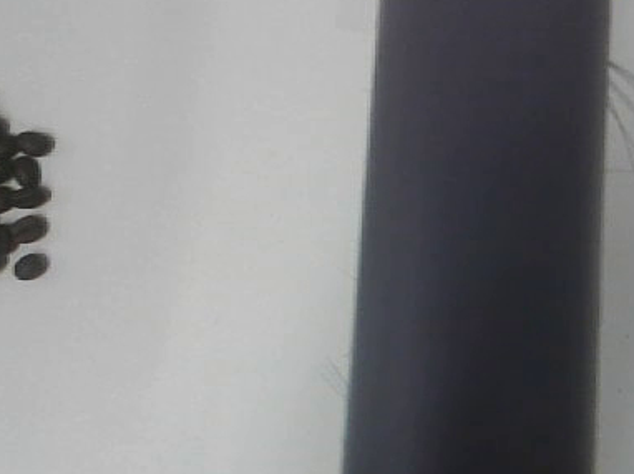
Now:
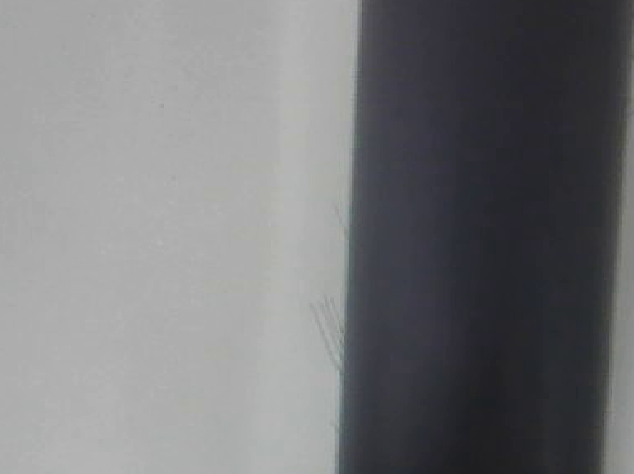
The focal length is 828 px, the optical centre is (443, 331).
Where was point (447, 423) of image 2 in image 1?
moved
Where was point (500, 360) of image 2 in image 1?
moved
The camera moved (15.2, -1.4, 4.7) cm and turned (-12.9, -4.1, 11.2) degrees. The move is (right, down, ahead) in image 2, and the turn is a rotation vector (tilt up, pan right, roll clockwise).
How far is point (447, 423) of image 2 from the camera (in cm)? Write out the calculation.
Same point in image 1: it moved, so can't triangulate
Depth by eye ≈ 8.8 cm
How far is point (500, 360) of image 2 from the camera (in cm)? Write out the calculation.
Same point in image 1: it moved, so can't triangulate
Depth by eye ≈ 8.9 cm
